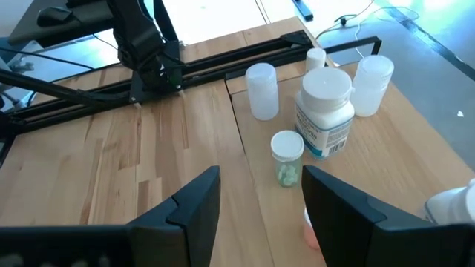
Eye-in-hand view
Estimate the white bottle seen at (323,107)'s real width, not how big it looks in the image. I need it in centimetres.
about 5.1 centimetres

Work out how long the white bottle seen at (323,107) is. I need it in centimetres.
about 8.8 centimetres

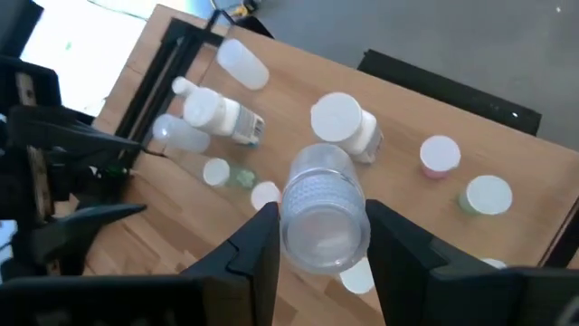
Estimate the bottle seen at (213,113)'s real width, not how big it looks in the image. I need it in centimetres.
about 3.7 centimetres

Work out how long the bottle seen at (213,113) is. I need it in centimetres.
about 8.8 centimetres

